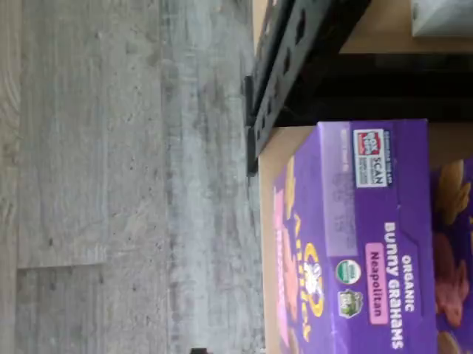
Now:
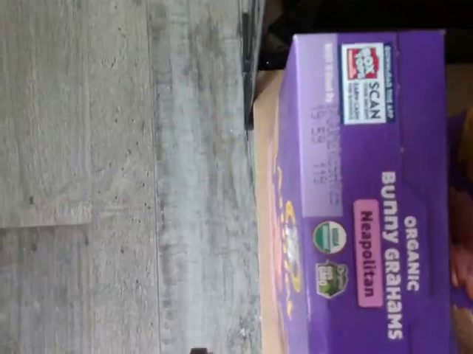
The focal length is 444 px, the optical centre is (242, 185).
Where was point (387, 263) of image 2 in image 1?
[390, 291]
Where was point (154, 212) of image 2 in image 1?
[164, 252]
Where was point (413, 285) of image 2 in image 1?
[409, 306]
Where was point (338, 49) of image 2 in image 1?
[351, 133]
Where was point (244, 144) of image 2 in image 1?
[246, 190]
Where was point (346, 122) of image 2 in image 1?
[358, 186]
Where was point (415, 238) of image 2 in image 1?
[410, 272]
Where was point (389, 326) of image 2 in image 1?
[393, 338]
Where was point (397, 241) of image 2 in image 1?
[397, 274]
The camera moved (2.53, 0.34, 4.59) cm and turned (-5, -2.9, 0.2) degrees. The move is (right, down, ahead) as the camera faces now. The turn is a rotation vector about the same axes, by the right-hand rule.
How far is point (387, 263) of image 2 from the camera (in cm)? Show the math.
In image 1: (390, 291)
Lens distortion: small
Without the rotation = (390, 291) rotated by (5, 2.9, -0.2) degrees = (413, 252)
Disparity in x = 413 - 387 = 26 px
Pixels from centre = 413 - 242 = 171 px
Depth = (focal length × move right - pixels from centre × move ahead) / disparity = (444 × 2.53 - 171 × 4.59) / 26 = (1123.32 - 784.89) / 26 = 338.43 / 26 = 13.0 cm
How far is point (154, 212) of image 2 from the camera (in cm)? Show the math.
In image 1: (164, 252)
Lens distortion: small
Without the rotation = (164, 252) rotated by (5, 2.9, -0.2) degrees = (188, 213)
Disparity in x = 188 - 154 = 34 px
Pixels from centre = 188 - 242 = -54 px
Depth = (focal length × move right - pixels from centre × move ahead) / disparity = (444 × 2.53 - (-54) × 4.59) / 34 = (1123.32 - (-247.86)) / 34 = 1371.18 / 34 = 40.3 cm
